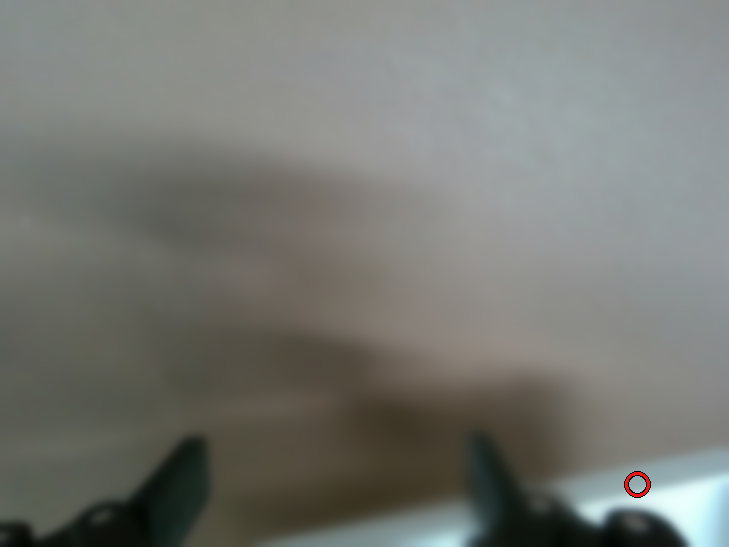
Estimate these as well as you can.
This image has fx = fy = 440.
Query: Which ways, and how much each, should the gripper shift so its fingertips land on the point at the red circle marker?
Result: Move the gripper 9.8cm to the right, 0.3cm down and 2.3cm back.
